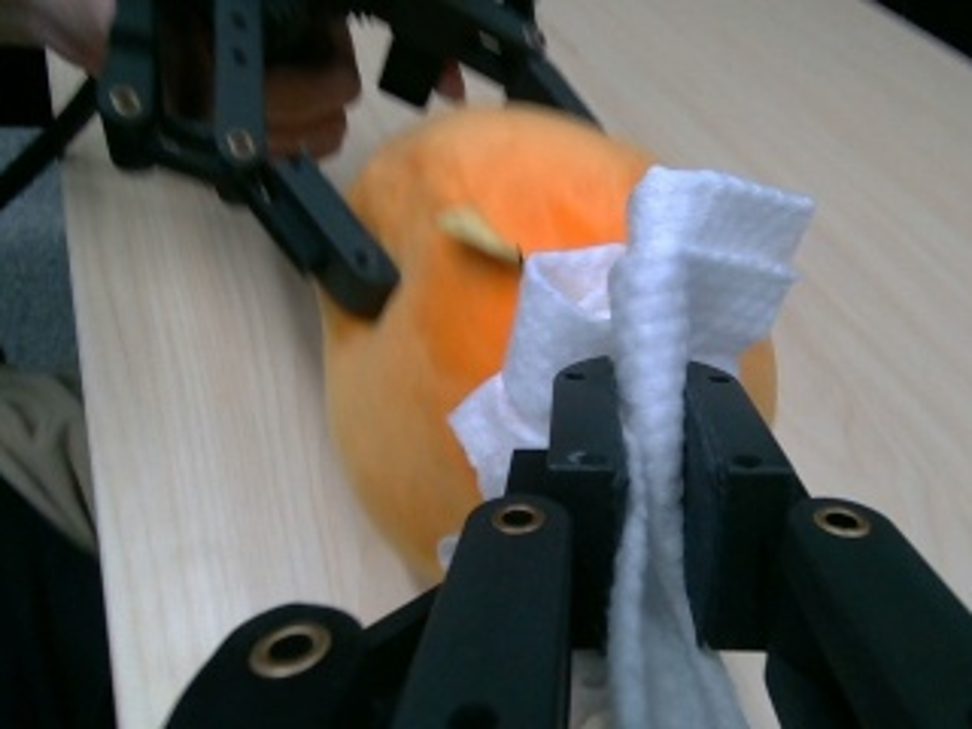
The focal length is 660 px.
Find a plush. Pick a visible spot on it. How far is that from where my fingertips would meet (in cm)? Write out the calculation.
Where the fingertips would meet: at (625, 403), depth ≈ 11.2 cm
Plush: at (496, 186), depth ≈ 13.4 cm
Ahead = object depth - fingertip depth = 13.4 - 11.2 = 2.2 cm
Right of the fingertips ≈ -2.4 cm
Down from the fingertips ≈ -4.3 cm
Distance = sqrt(ahead^2 + right^2 + down^2) = sqrt(2.2^2 + (-2.4)^2 + (-4.3)^2) = 5.4 cm
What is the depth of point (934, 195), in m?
0.372
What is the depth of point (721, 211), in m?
0.103
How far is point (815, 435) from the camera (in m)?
0.247
